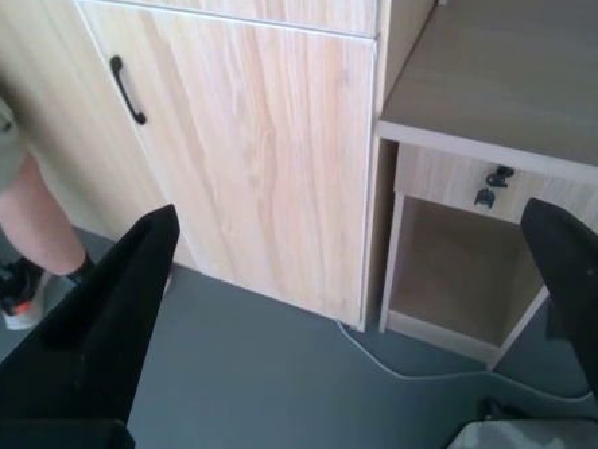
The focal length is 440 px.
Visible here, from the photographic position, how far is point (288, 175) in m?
0.688

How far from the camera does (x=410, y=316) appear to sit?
940 millimetres

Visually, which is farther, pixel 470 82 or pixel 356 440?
pixel 356 440

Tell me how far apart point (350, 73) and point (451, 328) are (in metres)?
0.614

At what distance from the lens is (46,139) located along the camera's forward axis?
89.2 cm

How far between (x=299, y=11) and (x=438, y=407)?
0.823m

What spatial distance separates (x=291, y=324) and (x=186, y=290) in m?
0.299

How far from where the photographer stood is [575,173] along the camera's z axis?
19.52 inches

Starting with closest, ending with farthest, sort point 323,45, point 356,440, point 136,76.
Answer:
1. point 323,45
2. point 136,76
3. point 356,440

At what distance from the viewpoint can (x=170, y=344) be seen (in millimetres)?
1077

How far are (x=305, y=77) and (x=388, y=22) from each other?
0.119 meters

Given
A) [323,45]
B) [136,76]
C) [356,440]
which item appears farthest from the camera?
[356,440]

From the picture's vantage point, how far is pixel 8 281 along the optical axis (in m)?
1.047

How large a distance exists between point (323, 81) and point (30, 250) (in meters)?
0.718

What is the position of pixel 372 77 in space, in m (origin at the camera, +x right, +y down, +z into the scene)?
(0.084, -0.169, 0.512)

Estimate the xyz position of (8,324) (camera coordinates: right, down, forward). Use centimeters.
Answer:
(-69.9, 24.1, 106.9)

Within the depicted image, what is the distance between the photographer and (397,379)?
0.978 meters

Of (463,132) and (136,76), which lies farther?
(136,76)

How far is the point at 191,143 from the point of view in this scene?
714mm

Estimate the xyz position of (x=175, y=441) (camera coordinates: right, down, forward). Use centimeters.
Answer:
(-26.2, 46.1, 93.5)

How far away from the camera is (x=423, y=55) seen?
0.627m

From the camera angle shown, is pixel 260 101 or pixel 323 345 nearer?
pixel 260 101

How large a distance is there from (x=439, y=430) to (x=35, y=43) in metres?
1.016
